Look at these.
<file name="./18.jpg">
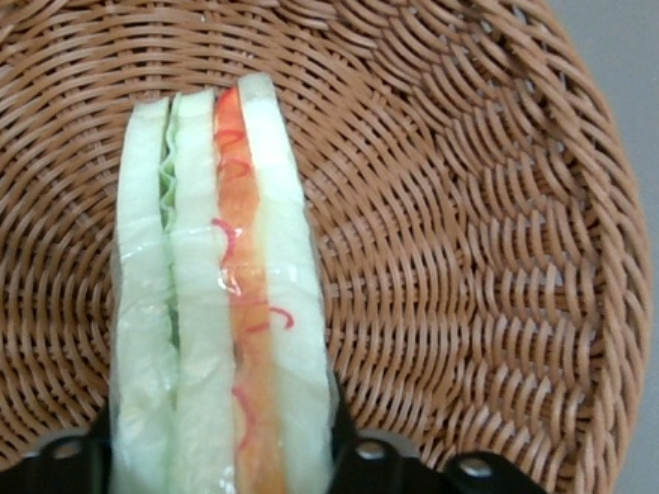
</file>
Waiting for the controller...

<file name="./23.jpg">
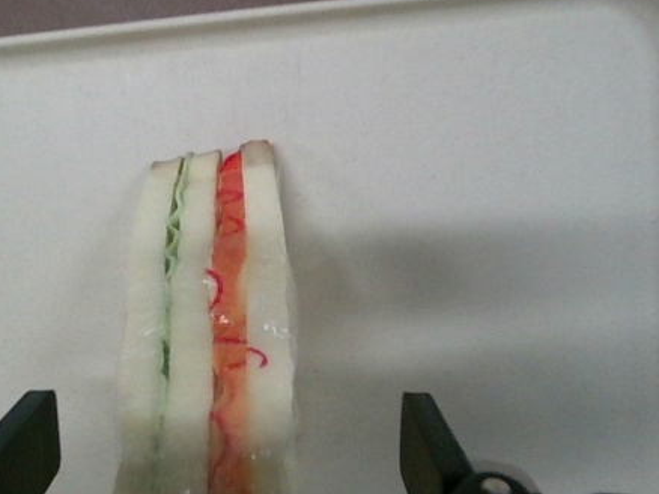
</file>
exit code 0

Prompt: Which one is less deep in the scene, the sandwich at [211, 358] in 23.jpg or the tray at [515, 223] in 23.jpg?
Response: sandwich

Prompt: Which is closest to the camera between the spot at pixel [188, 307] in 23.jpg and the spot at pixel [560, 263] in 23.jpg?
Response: spot at pixel [188, 307] in 23.jpg

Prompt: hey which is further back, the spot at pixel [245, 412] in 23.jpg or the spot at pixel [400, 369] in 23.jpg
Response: spot at pixel [400, 369] in 23.jpg

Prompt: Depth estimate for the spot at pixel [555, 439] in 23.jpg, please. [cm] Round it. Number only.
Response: 25

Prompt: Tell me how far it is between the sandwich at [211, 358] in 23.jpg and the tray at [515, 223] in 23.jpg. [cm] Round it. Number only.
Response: 14

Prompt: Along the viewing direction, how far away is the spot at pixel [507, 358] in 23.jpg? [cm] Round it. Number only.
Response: 24

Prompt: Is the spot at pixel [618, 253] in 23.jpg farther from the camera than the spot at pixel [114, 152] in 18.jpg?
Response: Yep

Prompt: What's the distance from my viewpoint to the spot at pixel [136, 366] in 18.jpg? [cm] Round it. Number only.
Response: 12

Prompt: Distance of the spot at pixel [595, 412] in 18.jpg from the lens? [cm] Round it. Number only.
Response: 19

